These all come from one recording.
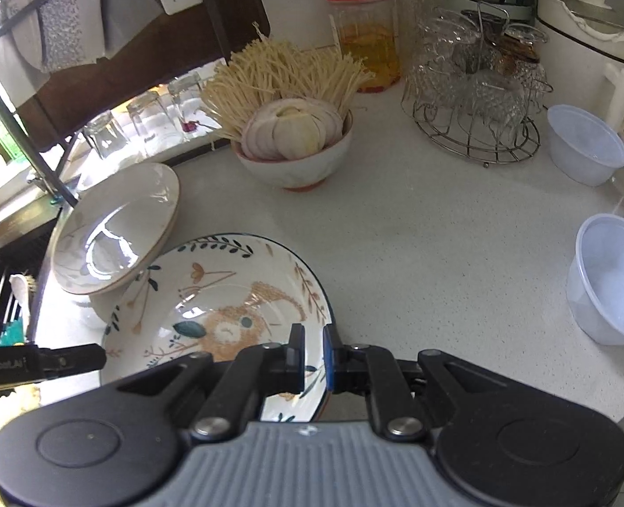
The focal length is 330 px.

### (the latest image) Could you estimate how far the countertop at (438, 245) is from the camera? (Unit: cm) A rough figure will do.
27

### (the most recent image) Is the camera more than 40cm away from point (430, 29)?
No.

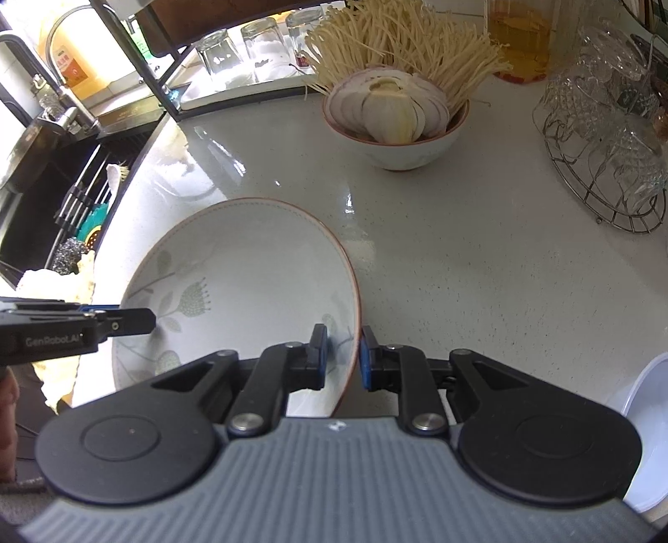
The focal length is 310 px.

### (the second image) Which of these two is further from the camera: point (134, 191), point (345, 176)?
point (134, 191)

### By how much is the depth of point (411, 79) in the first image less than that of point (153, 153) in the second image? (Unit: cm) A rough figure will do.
7

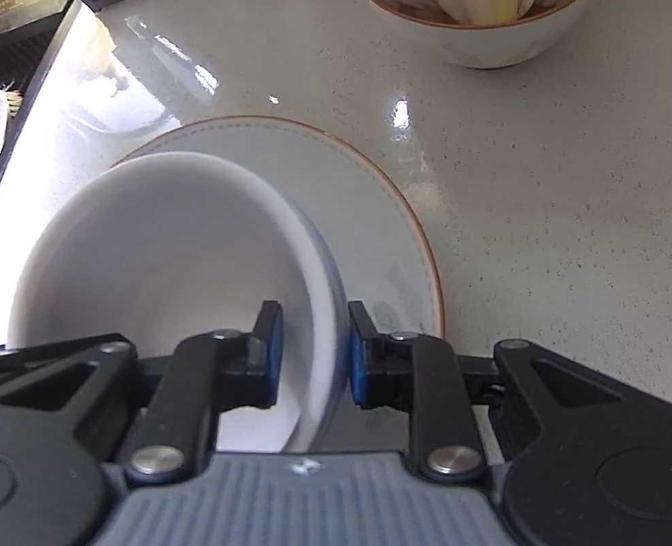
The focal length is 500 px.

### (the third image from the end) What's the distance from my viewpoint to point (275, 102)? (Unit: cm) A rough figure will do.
26

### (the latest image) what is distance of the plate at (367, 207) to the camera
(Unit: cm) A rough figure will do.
16

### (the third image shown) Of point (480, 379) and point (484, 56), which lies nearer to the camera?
point (480, 379)

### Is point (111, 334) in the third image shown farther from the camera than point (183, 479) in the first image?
Yes.

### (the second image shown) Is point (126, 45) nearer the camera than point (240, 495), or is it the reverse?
point (240, 495)

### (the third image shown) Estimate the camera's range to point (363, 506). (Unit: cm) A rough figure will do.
5

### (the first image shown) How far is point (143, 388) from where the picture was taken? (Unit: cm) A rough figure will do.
7

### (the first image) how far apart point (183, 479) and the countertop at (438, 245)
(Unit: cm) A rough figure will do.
27

